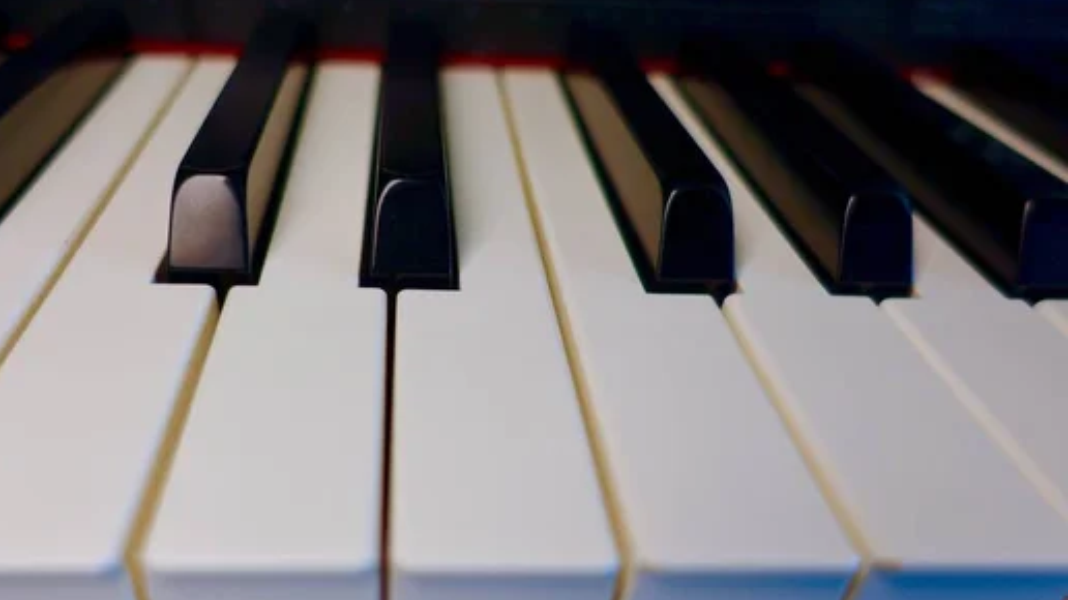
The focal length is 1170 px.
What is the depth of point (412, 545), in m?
0.14
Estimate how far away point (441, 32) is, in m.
0.27
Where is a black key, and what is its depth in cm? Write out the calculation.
Location: (239, 164)
Endpoints: (199, 280), (286, 19)
Span in pixels = sqrt((286 - 199)**2 + (280 - 19)**2) = 275 px
Real span ~ 4.7 cm
Depth = focal length * real span / span in pixels = 1170 * 4.7 / 275 = 20.0 cm
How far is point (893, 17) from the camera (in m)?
0.26
